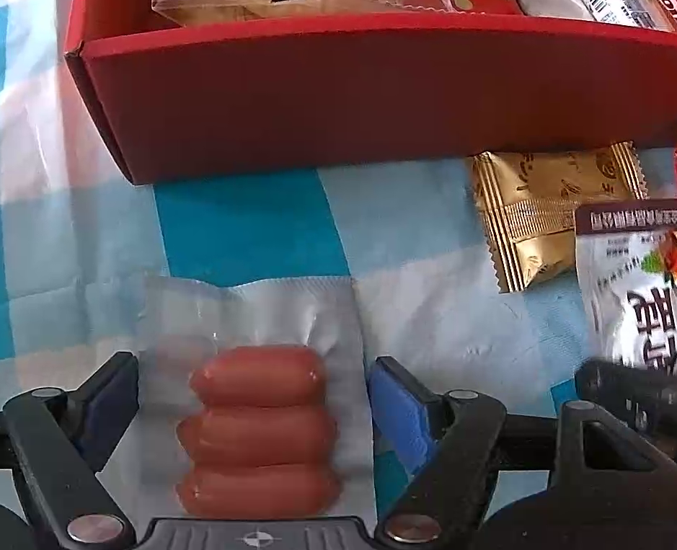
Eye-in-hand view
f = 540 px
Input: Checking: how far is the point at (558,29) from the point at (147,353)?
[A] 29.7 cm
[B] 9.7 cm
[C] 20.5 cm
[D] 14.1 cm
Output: [D]
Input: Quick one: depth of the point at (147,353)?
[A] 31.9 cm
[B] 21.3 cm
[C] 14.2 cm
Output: [C]
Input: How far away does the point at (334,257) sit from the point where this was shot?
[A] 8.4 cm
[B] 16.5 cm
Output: [B]
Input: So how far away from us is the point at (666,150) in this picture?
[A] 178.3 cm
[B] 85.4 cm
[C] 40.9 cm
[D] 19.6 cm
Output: [D]
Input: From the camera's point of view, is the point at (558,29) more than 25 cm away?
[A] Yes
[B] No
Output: [B]
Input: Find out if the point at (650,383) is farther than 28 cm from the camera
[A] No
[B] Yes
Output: [A]
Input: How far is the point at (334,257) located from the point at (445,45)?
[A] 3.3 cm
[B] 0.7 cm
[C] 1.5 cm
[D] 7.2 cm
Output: [D]
